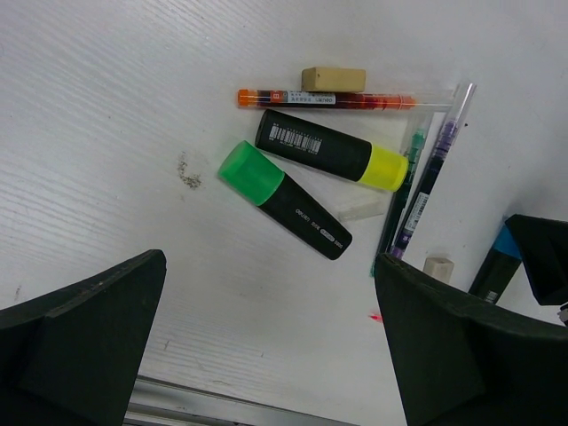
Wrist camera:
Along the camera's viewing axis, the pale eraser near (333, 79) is 19.6 centimeters out.
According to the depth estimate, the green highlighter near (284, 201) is 21.4 centimeters from the camera.
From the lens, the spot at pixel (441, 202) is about 27.3 centimeters away.
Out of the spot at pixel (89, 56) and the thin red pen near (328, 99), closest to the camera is the spot at pixel (89, 56).
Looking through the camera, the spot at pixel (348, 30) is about 21.0 centimeters away.
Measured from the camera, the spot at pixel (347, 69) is 19.7 centimeters away.
